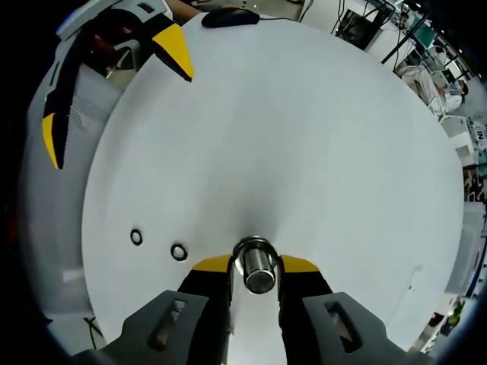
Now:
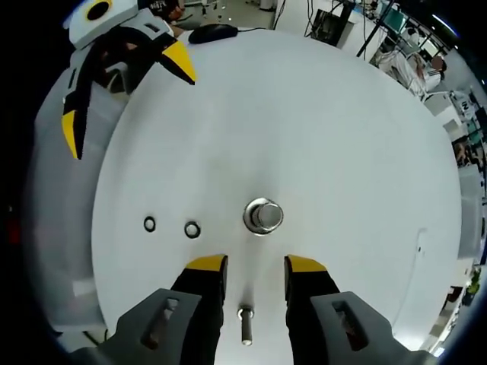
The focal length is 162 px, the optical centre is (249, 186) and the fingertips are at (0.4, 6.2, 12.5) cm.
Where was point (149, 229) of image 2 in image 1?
[136, 242]
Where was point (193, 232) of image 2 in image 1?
[180, 255]
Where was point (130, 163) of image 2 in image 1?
[119, 167]
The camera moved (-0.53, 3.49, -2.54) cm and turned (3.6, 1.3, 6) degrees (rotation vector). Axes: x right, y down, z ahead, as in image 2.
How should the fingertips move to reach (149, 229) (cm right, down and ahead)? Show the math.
In image 1: (136, 242)
Lens distortion: too large to triangulate
Estimated depth ≈ 15.9 cm
Right of the camera ≈ -11.8 cm
Down from the camera ≈ 5.1 cm
Offset = (right, down, depth) - fingertips = (-11.8, 5.1, 15.9) - (0.4, 6.2, 12.5) = (-12.2, -1.1, 3.4) cm
Between the fingers? no
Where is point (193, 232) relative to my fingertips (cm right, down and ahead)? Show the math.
In image 1: (180, 255)
Lens distortion: too large to triangulate
Estimated depth ≈ 16.1 cm
Right of the camera ≈ -6.0 cm
Down from the camera ≈ 5.0 cm
Offset = (right, down, depth) - fingertips = (-6.0, 5.0, 16.1) - (0.4, 6.2, 12.5) = (-6.4, -1.2, 3.6) cm
Between the fingers? no
